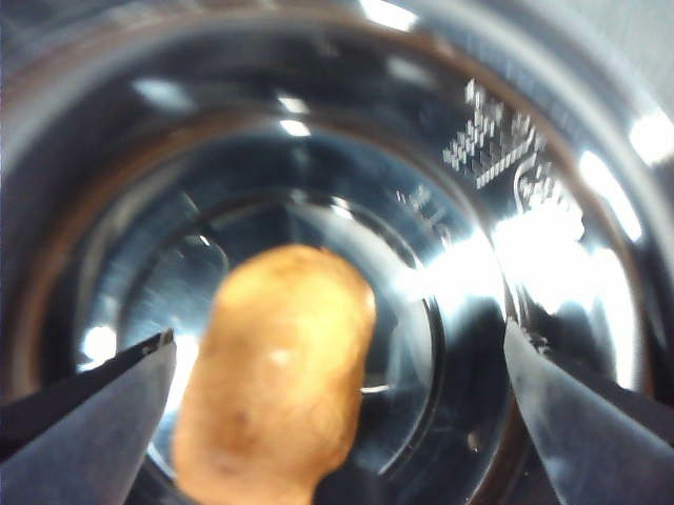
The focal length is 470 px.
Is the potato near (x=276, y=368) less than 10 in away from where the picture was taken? yep
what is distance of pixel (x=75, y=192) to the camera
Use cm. approx. 17.3 cm
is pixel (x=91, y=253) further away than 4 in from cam yep
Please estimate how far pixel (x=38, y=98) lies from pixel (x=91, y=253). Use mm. approx. 69 mm
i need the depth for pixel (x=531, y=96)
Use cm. approx. 15.0 cm
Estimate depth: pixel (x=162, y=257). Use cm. approx. 21.9 cm
